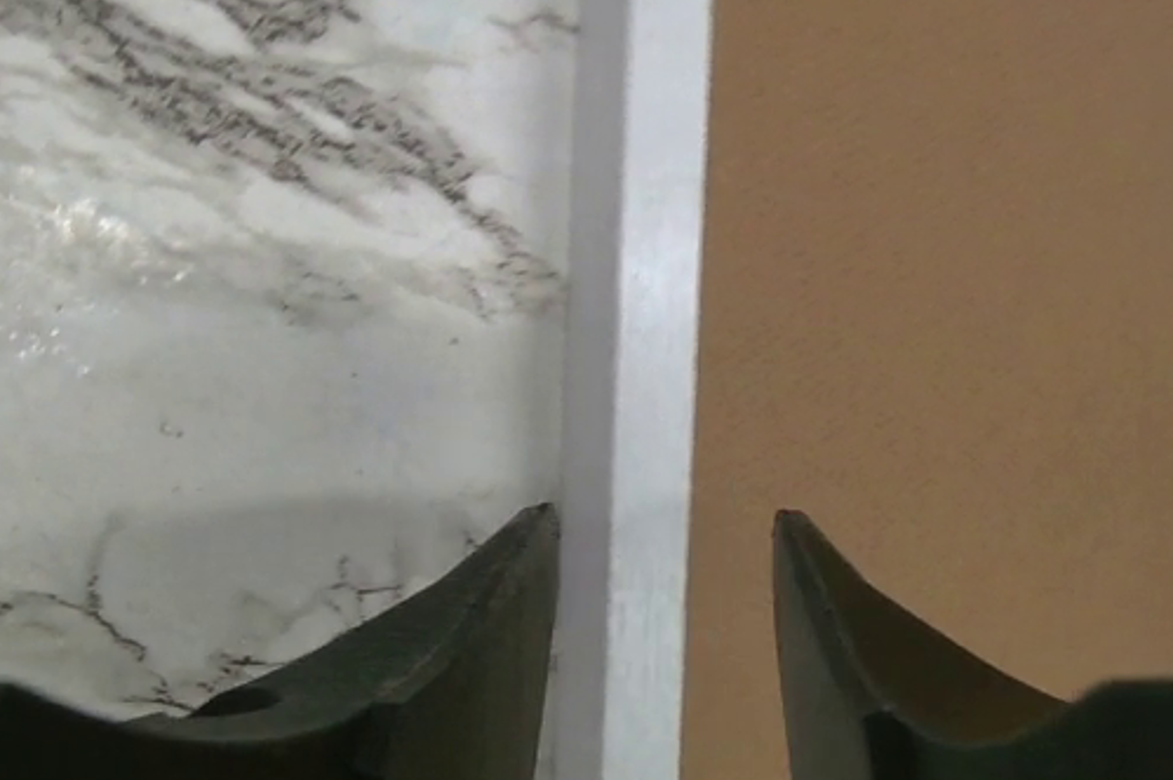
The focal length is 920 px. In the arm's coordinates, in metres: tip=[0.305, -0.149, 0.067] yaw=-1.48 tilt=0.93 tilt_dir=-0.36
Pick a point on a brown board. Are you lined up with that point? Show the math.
Brown board: at (1070, 109)
Going straight down, the gripper lands at: (558, 492)
Offset right in the image: about 0.140 m
Offset up in the image: about 0.093 m
Image right, in the arm's axes = (cos(yaw), sin(yaw)) = (cos(-1.48), sin(-1.48)) = (0.091, -0.996)
Image up, in the arm's axes = (-sin(yaw), cos(yaw)) = (0.996, 0.091)
Move = offset right * image right + offset up * image up = 0.140 * (0.091, -0.996) + 0.093 * (0.996, 0.091) = (0.105, -0.131) m
New position = tip + move = (0.305, -0.149) + (0.105, -0.131) = (0.410, -0.280) m
Length of the move = sqrt(0.105^2 + (-0.131)^2) = 0.168 m
Lined up (within 0.02 m)? 0.168 >= 0.02, so no
